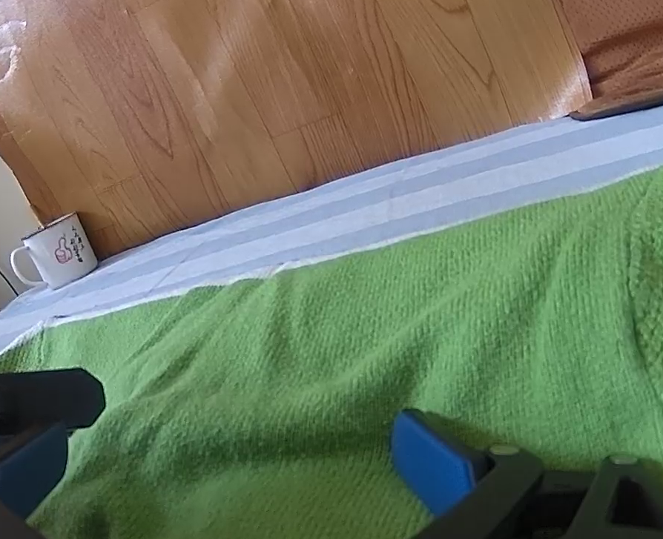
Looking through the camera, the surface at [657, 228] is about 134 millimetres away.
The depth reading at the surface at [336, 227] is 419 millimetres.
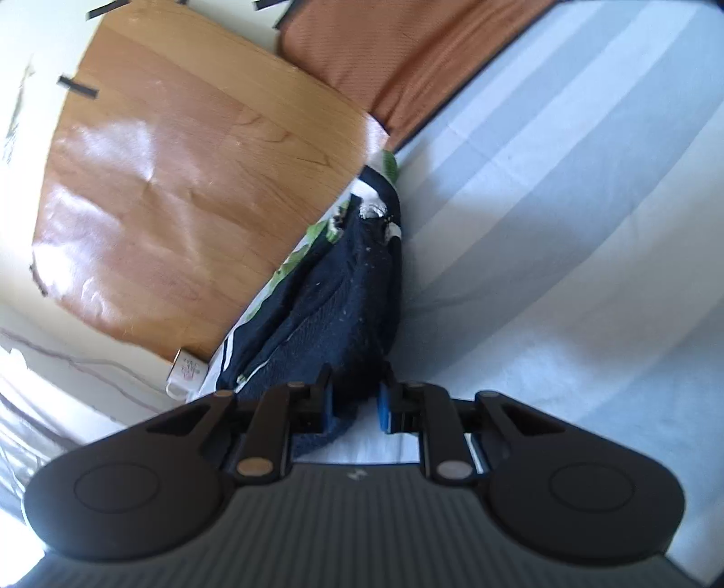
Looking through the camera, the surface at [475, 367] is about 159 millimetres away.
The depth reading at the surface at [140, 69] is 382 millimetres.
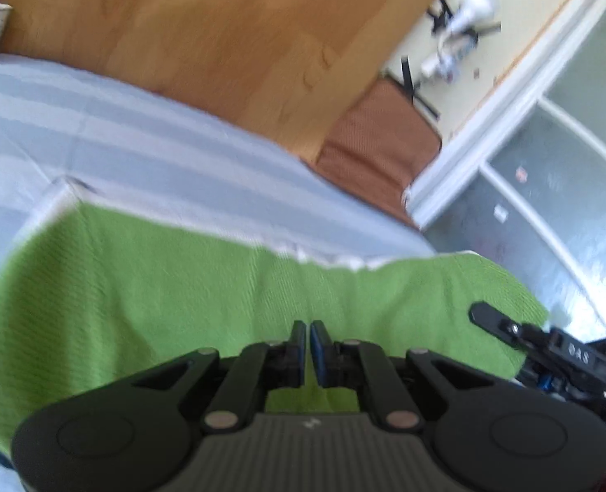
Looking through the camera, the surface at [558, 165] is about 549 millimetres away.
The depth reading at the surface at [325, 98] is 554 millimetres.
